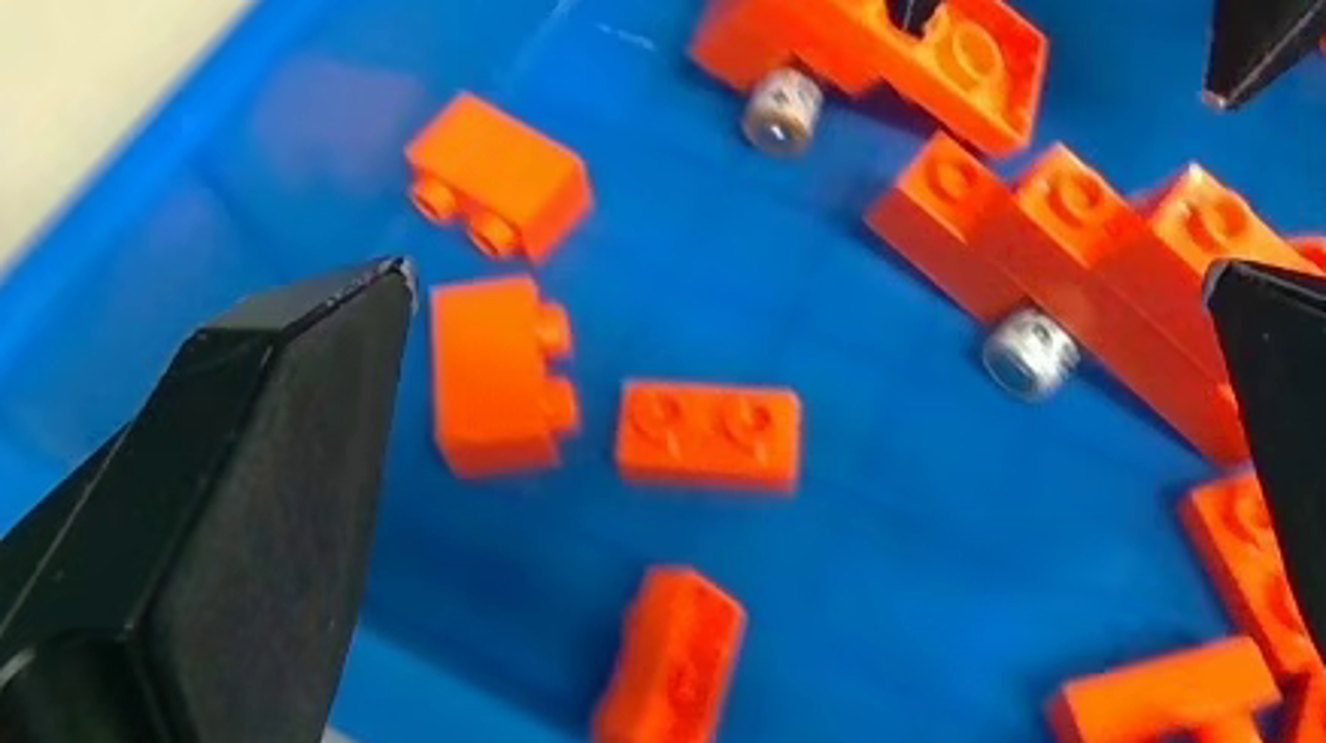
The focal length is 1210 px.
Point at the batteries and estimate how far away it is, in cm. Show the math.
Pixel: (1030, 350)
Endpoints: (997, 325), (1059, 387)
Size in the image = √((1059 - 997)² + (387 - 325)²) = 88 px
True size ≈ 1.5 cm
Distance = focal length × true size / size in the image = 1210 × 1.5 / 88 = 20.6 cm
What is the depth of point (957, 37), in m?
0.233
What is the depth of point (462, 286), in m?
0.224
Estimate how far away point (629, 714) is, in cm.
17.0
